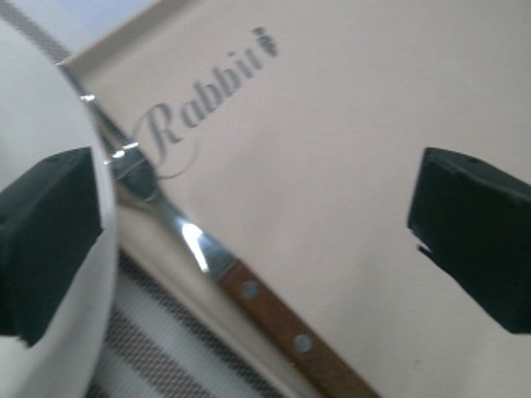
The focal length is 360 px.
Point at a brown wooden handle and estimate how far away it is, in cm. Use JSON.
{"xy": [331, 375], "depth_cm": 12.7}
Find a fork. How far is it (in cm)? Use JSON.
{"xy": [309, 352], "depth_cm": 12.8}
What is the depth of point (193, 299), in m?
0.139
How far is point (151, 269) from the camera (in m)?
0.141
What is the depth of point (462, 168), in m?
0.081
